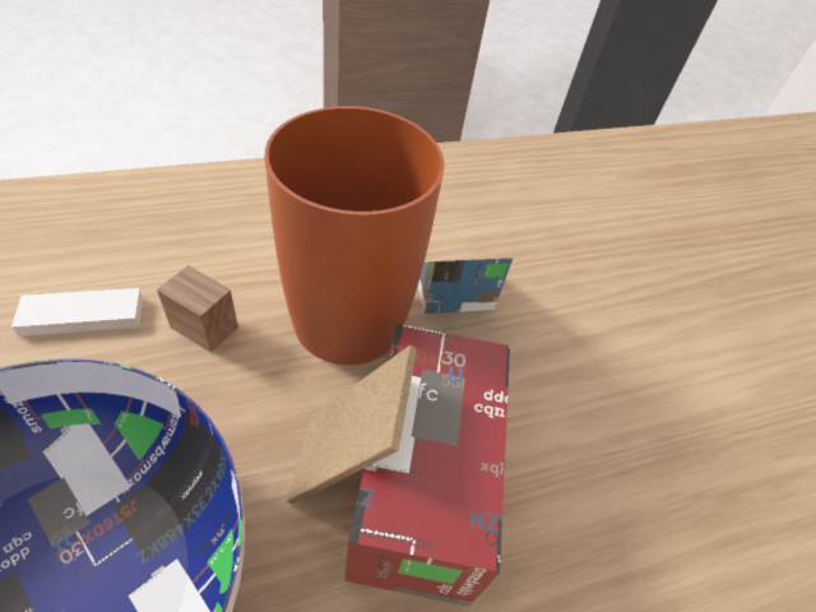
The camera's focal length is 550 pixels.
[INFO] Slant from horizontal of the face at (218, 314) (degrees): 90
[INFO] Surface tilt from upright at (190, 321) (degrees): 0
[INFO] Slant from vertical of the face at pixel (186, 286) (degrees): 90
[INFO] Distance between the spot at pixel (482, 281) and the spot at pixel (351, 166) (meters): 0.112
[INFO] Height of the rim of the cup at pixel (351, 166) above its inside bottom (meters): 0.127
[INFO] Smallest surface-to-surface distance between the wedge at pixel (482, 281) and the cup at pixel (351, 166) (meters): 0.010
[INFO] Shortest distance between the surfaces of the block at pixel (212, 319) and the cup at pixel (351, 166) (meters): 0.030
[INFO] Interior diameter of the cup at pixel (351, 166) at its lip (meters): 0.083
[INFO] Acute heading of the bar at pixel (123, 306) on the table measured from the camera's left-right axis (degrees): 11
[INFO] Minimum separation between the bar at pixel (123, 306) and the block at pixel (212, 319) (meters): 0.019
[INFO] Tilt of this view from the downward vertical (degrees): 40
